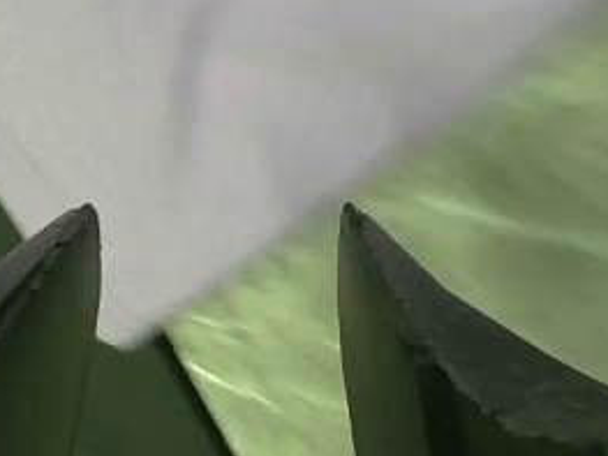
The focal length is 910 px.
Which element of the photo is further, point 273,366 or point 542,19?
point 273,366

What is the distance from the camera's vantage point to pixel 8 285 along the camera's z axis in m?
0.108

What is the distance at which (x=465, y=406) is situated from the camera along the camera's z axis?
0.248 ft

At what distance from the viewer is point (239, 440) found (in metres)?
0.308

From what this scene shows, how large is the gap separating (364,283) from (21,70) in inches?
6.86

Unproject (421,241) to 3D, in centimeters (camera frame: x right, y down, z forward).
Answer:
(2.9, 0.3, 23.0)

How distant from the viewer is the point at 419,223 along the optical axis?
0.745 feet

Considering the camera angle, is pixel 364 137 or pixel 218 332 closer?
pixel 364 137

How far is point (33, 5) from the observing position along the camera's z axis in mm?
242

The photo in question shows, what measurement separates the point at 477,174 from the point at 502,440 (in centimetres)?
15.6

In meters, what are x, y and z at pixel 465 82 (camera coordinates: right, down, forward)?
(0.036, -0.032, 0.200)

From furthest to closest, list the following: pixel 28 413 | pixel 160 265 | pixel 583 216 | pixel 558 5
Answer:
pixel 160 265, pixel 583 216, pixel 558 5, pixel 28 413

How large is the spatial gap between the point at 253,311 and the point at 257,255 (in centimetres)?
2.1

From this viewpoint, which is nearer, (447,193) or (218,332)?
(447,193)

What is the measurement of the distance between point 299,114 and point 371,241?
0.101 meters

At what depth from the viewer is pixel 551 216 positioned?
210 mm

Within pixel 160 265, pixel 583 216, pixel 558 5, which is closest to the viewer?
pixel 558 5

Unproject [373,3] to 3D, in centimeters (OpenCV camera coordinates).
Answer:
(1.5, -5.0, 19.9)

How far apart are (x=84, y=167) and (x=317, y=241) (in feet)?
0.248

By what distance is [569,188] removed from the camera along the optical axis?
20.4 cm

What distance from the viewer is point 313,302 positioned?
0.258m

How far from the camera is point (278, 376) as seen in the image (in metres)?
0.281

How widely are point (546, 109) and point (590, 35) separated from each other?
0.064ft
